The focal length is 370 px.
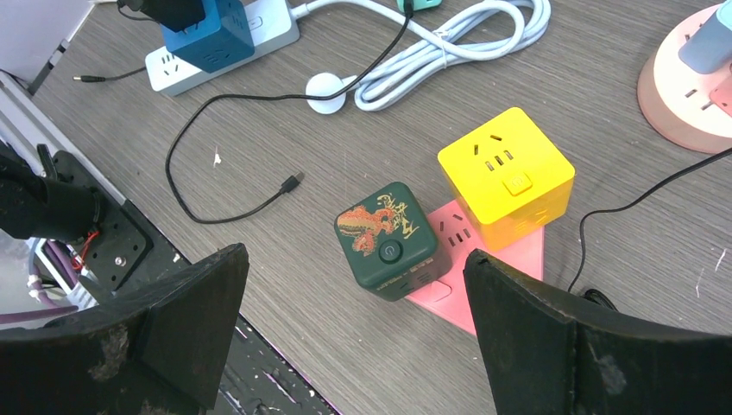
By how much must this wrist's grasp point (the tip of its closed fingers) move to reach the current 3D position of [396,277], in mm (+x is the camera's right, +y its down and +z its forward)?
(25, 22, 79)

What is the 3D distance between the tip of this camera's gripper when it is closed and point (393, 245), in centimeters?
7.8

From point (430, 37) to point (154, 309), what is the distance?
12.13 inches

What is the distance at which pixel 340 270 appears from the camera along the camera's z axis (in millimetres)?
331

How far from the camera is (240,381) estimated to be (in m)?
0.337

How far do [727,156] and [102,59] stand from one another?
0.654 m

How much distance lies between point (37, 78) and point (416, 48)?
56.2 cm

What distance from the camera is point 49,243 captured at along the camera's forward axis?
0.441 meters

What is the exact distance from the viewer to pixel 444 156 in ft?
0.772

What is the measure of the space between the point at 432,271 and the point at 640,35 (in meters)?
0.256

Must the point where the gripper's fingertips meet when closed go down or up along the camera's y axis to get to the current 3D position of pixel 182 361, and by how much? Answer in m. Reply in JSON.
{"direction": "down", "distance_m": 0.021}

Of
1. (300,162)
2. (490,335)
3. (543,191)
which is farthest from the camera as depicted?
(300,162)

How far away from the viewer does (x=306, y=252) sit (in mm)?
344

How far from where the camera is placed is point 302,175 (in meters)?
0.360

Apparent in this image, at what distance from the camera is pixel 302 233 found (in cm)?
34.8

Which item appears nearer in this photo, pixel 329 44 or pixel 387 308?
pixel 387 308

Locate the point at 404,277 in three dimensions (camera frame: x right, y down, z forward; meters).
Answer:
(0.027, 0.041, 0.234)

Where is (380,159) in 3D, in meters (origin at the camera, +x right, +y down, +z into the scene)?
(0.017, -0.048, 0.339)

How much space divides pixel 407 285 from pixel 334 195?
12.9 cm

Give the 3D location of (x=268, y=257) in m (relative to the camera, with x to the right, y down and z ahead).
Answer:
(-0.089, 0.043, 0.354)

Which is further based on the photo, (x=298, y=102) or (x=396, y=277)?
(x=298, y=102)

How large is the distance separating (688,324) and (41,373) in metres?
0.337

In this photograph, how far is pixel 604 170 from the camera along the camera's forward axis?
28.4 centimetres

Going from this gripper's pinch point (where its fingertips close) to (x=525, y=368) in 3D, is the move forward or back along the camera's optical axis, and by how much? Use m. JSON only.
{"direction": "back", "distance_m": 0.053}

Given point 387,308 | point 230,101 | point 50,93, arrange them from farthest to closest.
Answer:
point 50,93
point 230,101
point 387,308

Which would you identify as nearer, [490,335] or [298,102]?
[490,335]

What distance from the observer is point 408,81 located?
0.323 m
